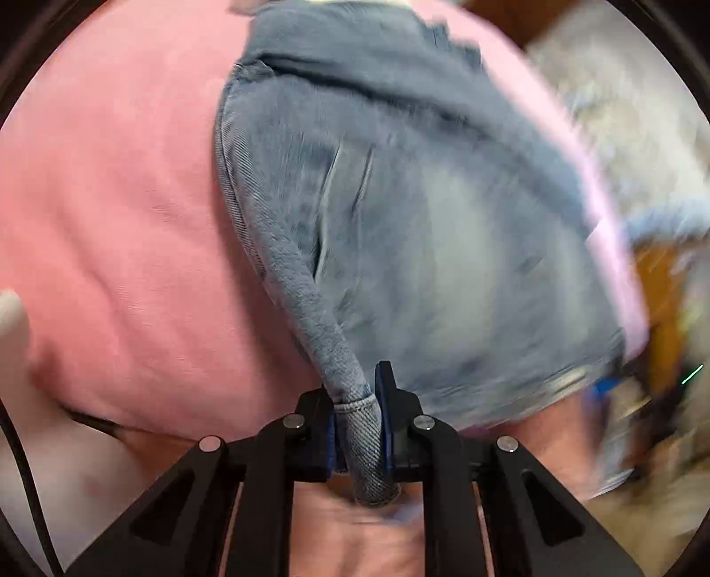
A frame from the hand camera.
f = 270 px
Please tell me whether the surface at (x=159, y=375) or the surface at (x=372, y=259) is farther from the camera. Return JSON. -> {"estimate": "surface at (x=372, y=259)"}
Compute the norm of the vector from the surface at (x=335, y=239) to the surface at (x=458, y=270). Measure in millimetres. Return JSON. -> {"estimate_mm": 88}
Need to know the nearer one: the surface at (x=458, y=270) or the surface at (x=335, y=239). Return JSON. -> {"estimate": "surface at (x=335, y=239)"}
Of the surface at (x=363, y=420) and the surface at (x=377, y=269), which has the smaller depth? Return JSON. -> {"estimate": "surface at (x=363, y=420)"}
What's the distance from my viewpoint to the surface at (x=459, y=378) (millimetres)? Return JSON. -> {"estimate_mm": 173}
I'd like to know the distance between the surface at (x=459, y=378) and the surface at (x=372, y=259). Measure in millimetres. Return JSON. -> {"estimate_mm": 100}
